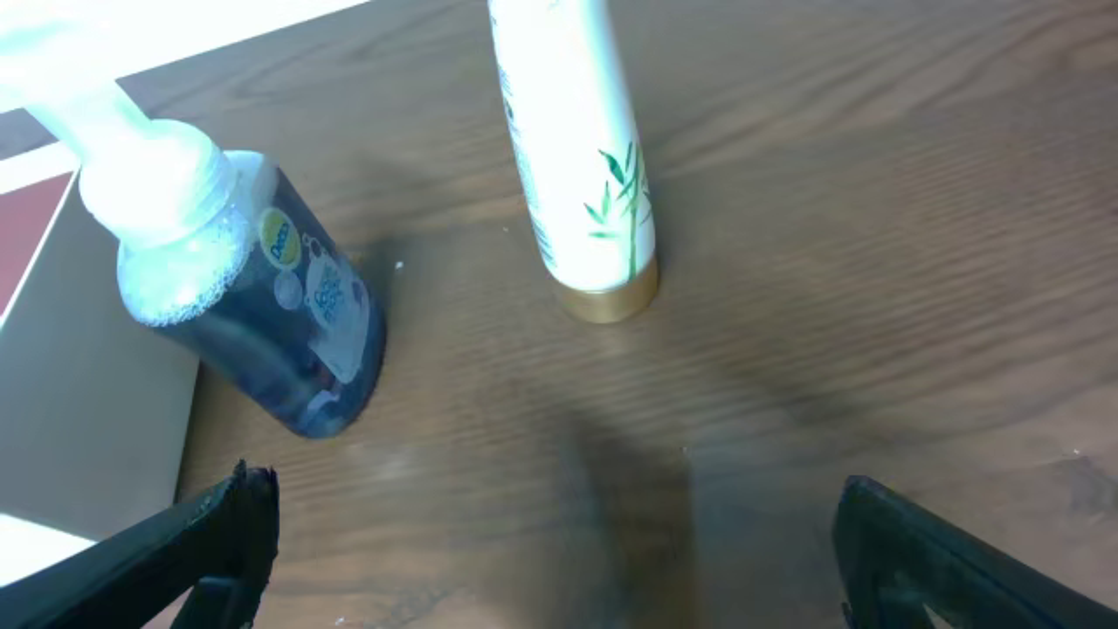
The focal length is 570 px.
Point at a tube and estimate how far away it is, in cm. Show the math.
Location: (577, 158)
Opposite edges: (519, 169), (640, 141)
Span in the image = √((640 − 519)² + (169 − 141)²) = 124 px
Actual span ≈ 4.2 cm
Distance from the camera = focal length × actual span / span in the image = 570 × 4.2 / 124 = 19.3 cm
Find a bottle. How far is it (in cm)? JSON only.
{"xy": [262, 297], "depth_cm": 19.7}
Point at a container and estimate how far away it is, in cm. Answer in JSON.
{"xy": [53, 402], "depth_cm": 20.9}
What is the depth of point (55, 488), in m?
0.202
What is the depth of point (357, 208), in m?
0.343
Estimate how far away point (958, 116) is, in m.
0.279
